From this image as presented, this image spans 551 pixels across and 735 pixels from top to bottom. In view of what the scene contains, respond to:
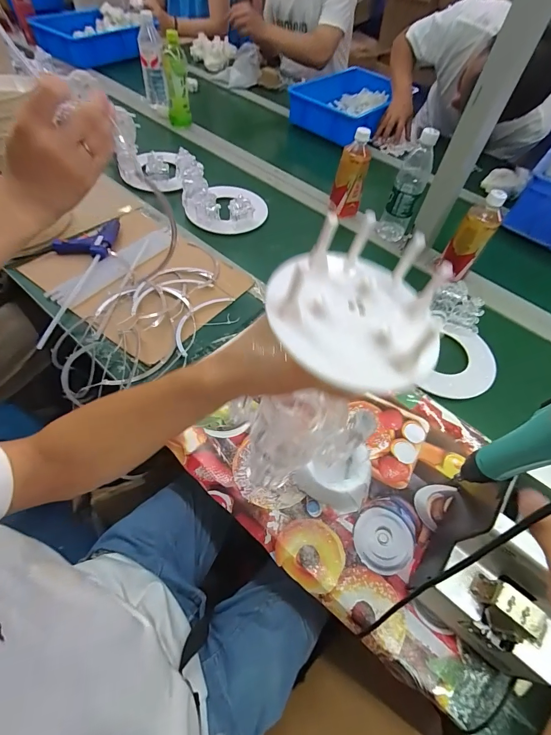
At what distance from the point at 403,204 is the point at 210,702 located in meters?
0.924

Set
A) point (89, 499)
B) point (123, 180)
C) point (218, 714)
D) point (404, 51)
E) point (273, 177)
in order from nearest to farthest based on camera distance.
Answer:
point (218, 714) < point (89, 499) < point (123, 180) < point (273, 177) < point (404, 51)

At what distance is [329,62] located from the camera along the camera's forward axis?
1.424 m

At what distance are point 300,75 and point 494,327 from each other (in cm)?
126.1

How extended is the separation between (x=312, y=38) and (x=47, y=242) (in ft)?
3.983

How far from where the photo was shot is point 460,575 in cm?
38.1

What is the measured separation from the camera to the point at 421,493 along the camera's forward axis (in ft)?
1.646

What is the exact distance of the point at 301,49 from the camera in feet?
4.243

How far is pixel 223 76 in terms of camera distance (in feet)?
4.291

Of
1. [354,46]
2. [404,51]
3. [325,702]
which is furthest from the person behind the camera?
[354,46]

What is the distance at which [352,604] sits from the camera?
0.417 m

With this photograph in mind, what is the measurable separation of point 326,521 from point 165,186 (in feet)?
2.829

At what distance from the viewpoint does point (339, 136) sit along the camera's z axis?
1247mm

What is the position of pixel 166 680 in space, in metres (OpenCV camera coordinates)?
(-0.114, 0.326, 0.373)

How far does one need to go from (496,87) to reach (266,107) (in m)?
0.935

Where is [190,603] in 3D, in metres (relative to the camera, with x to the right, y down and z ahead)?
(-0.123, 0.342, 0.520)

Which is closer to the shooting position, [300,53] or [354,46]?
[300,53]

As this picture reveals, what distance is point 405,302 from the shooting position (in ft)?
0.738

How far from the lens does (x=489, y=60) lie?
546mm

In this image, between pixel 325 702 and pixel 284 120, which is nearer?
pixel 325 702

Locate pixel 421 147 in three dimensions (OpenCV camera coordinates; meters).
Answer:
(0.290, -0.435, 0.708)

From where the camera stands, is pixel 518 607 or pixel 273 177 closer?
pixel 518 607

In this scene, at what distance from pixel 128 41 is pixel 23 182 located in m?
1.387
